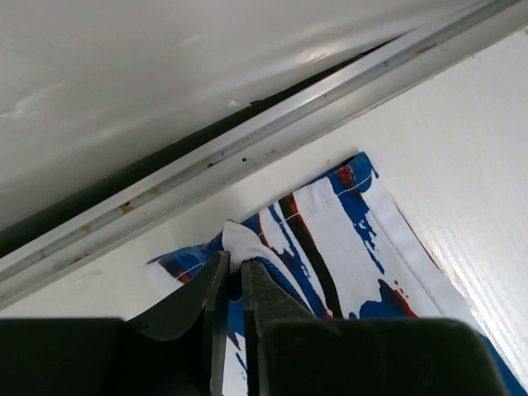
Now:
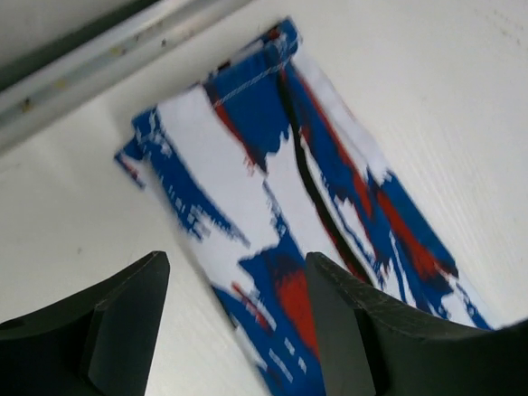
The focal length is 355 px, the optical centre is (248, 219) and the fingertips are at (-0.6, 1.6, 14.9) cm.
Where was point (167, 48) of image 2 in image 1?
[249, 164]
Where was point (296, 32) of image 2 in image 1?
[370, 167]
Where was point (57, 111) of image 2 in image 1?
[148, 215]
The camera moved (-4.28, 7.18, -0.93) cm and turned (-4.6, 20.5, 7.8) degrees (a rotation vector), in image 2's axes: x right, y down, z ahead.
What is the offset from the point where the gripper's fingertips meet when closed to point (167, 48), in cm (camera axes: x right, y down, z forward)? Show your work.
Same point in image 1: (249, 164)
Lens distortion: small
Without the rotation = (249, 164) rotated by (4.6, -20.5, -7.8) degrees = (105, 139)
Parallax in y = 139 - 48 = 91 px
Pixels from centre = 139 - 219 = -80 px
Depth = (focal length * move down - pixels from centre * move ahead) / parallax = (355 * 7.18 - (-80) * (-0.93)) / 91 = (2548.9 - 74.4) / 91 = 2474.5 / 91 = 27.2 cm
Right of the camera ≈ -6.3 cm
Down from the camera ≈ -13.3 cm
Offset = (right, down, depth) - fingertips = (-6.3, -13.3, 27.2) - (-0.6, 1.6, 14.9) = (-5.7, -14.9, 12.3) cm
Between the fingers? no
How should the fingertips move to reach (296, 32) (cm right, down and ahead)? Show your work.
Same point in image 1: (370, 167)
Lens distortion: small
Without the rotation = (370, 167) rotated by (4.6, -20.5, -7.8) degrees = (230, 134)
Parallax in y = 134 - 32 = 102 px
Pixels from centre = 134 - 219 = -85 px
Depth = (focal length * move down - pixels from centre * move ahead) / parallax = (355 * 7.18 - (-85) * (-0.93)) / 102 = (2548.9 - 79.05) / 102 = 2469.85 / 102 = 24.2 cm
Right of the camera ≈ 3.3 cm
Down from the camera ≈ -12.9 cm
Offset = (right, down, depth) - fingertips = (3.3, -12.9, 24.2) - (-0.6, 1.6, 14.9) = (3.9, -14.5, 9.3) cm
Between the fingers? no
